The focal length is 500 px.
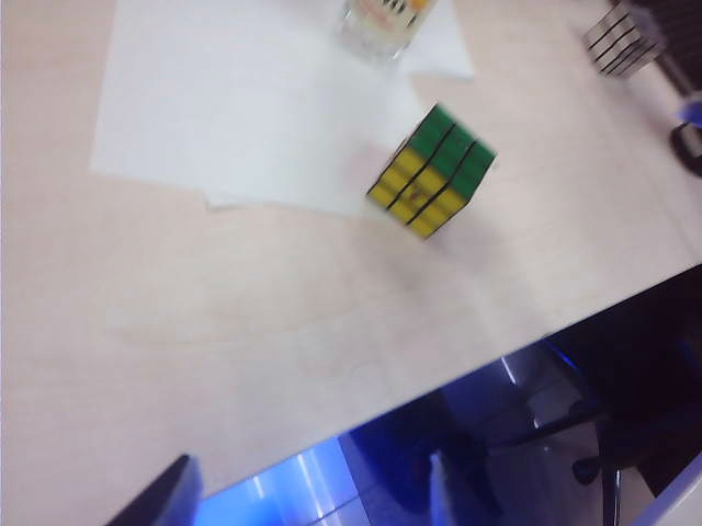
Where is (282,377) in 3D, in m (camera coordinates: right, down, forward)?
(-0.045, 0.065, 0.286)

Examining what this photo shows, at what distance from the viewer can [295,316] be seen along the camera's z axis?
30.5 cm

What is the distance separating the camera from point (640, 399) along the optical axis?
2.805 feet

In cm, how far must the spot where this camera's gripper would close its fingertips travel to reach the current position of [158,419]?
18.4

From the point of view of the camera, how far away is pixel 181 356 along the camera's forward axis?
0.872ft

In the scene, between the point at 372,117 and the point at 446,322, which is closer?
the point at 446,322

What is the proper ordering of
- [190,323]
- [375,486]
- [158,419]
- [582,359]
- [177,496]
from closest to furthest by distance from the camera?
1. [177,496]
2. [158,419]
3. [190,323]
4. [582,359]
5. [375,486]

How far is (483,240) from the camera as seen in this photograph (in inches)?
15.99

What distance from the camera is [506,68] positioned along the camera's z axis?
0.526 metres

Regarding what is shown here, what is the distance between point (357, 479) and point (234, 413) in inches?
33.49

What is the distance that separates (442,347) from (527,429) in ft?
3.599

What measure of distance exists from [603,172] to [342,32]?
12.24 inches

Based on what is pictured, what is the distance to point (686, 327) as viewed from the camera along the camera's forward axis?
2.465ft

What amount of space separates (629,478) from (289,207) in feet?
4.002

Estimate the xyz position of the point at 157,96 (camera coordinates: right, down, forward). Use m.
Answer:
(-0.130, -0.108, 0.322)

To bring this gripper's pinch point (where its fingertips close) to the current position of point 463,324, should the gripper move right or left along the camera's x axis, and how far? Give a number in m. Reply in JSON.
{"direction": "right", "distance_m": 0.084}

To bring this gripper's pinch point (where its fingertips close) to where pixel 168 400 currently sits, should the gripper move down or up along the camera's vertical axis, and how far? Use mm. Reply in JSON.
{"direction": "down", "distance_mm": 32}

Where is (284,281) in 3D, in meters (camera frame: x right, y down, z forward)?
(-0.047, 0.010, 0.310)

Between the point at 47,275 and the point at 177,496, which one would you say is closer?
the point at 177,496

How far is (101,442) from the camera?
0.235 meters

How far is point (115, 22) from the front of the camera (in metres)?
0.329

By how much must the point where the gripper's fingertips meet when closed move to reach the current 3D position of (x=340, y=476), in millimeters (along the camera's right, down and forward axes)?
(-31, 393, 921)

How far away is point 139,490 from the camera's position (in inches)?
9.21

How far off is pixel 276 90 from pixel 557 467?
128.0 centimetres

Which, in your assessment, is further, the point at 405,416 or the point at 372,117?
the point at 405,416

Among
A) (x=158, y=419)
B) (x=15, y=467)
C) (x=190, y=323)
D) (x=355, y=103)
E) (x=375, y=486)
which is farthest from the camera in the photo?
(x=375, y=486)

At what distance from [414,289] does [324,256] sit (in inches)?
2.77
